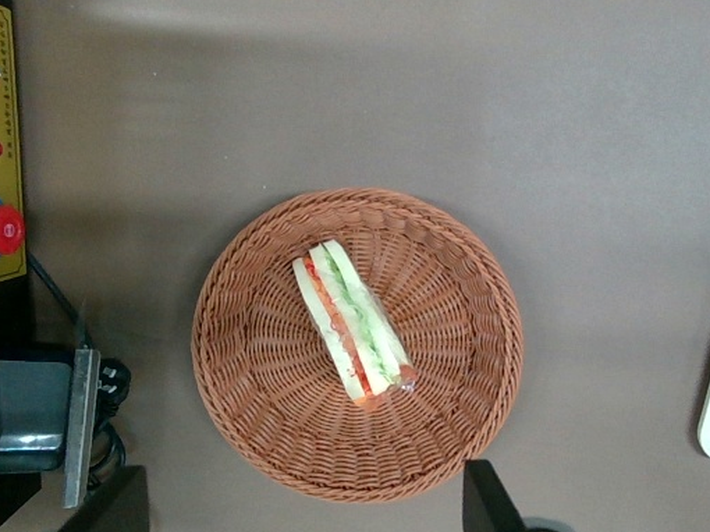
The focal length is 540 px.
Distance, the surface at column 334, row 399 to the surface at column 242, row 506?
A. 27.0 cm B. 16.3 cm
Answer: B
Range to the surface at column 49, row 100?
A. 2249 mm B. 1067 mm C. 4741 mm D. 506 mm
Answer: D
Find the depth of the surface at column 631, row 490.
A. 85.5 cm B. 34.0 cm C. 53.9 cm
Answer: C
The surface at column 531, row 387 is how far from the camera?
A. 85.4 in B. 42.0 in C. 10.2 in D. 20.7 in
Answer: D
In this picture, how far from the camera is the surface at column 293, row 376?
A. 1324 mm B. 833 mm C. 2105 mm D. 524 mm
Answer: D
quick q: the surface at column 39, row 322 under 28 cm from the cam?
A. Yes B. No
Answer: B
